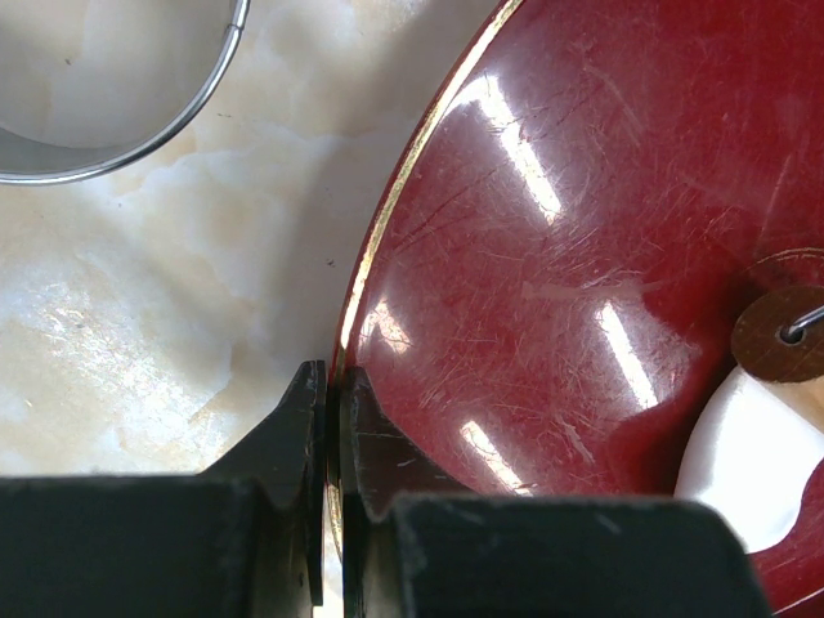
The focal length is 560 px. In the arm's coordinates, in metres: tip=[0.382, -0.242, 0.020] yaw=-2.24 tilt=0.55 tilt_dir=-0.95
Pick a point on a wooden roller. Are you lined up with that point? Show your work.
Wooden roller: pixel (813, 370)
Going straight down, the gripper lands at: (327, 372)
Offset right in the image: about 0.122 m
Offset up in the image: about 0.006 m
Image right, in the arm's axes = (cos(yaw), sin(yaw)) = (cos(-2.24), sin(-2.24)) = (-0.620, -0.784)
Image up, in the arm's axes = (-sin(yaw), cos(yaw)) = (0.784, -0.620)
Move = offset right * image right + offset up * image up = 0.122 * (-0.620, -0.784) + 0.006 * (0.784, -0.620) = (-0.071, -0.099) m
Target = tip + move = (0.382, -0.242) + (-0.071, -0.099) = (0.311, -0.341) m
Length of the move = sqrt((-0.071)^2 + (-0.099)^2) = 0.122 m
Lined up (within 0.02 m)? 0.122 >= 0.02, so no
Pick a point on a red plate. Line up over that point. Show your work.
Red plate: pixel (630, 180)
Going straight down, the gripper lands at: (327, 372)
Offset right in the image: about 0.076 m
Offset up in the image: about 0.052 m
Image right, in the arm's axes = (cos(yaw), sin(yaw)) = (cos(-2.24), sin(-2.24)) = (-0.620, -0.784)
Image up, in the arm's axes = (-sin(yaw), cos(yaw)) = (0.784, -0.620)
Move = offset right * image right + offset up * image up = 0.076 * (-0.620, -0.784) + 0.052 * (0.784, -0.620) = (-0.006, -0.092) m
Target = tip + move = (0.382, -0.242) + (-0.006, -0.092) = (0.376, -0.334) m
Length of the move = sqrt((-0.006)^2 + (-0.092)^2) = 0.092 m
Lined up already (within 0.02 m)? 0.092 >= 0.02, so no
